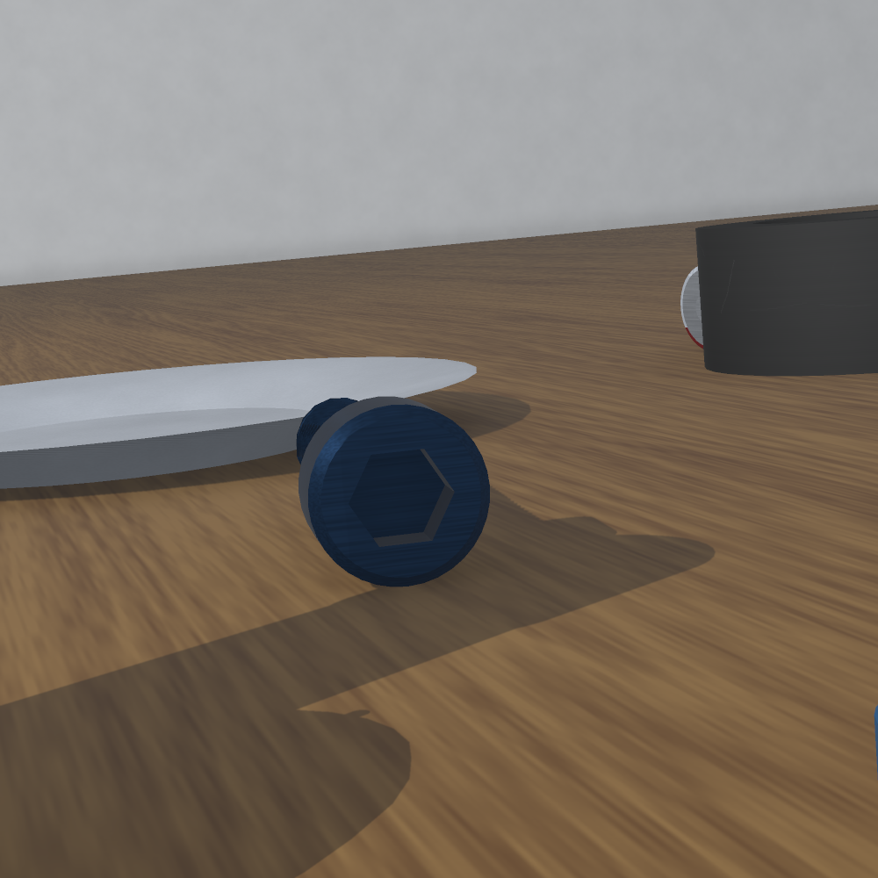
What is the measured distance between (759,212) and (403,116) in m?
0.666

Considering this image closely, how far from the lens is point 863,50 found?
3.160 metres

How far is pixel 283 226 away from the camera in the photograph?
288.7cm

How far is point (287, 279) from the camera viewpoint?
1914 mm

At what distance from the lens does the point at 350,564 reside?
0.978 ft

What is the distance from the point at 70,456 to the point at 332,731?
0.243 metres

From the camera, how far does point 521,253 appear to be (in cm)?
213.2

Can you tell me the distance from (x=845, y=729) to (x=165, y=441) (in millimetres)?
267

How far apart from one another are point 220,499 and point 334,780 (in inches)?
8.67

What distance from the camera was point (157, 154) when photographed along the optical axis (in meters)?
2.817

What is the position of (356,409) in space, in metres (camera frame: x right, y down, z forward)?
(-0.014, -0.005, 0.304)

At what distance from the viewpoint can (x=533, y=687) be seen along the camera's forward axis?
0.233m

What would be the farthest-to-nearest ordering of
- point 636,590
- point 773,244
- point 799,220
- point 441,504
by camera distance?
point 799,220
point 773,244
point 441,504
point 636,590

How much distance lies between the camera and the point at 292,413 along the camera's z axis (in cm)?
54.8

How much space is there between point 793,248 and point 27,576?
0.304 m

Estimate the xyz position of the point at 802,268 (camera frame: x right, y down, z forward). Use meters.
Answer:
(0.114, -0.054, 0.562)

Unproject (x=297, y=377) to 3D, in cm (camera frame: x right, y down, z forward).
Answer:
(-4.7, -2.0, 59.2)

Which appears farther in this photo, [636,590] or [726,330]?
[726,330]

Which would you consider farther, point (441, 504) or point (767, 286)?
point (767, 286)

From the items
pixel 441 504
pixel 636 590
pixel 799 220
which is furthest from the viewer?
pixel 799 220

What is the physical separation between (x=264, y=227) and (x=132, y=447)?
2462 mm

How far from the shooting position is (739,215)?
3121mm
